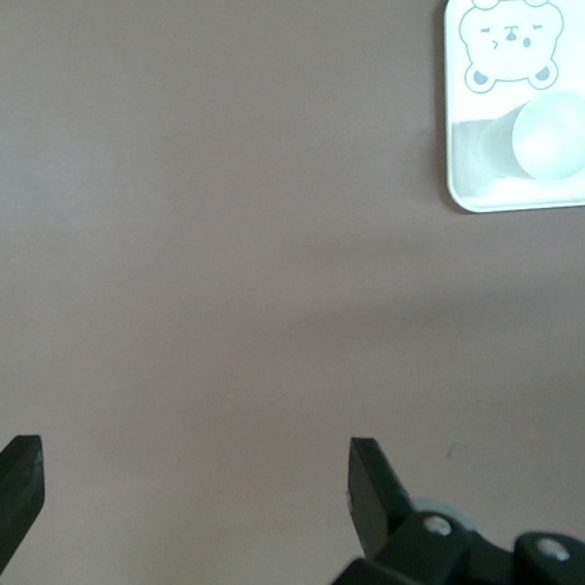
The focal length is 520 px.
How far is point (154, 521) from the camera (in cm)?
56.3
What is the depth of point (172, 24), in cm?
49.9
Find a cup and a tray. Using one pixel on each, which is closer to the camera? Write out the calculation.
Cup: at (548, 138), depth ≈ 44.5 cm
Tray: at (550, 51), depth ≈ 50.7 cm
Depths: 44.5 < 50.7
Closer: cup
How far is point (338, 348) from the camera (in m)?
0.542
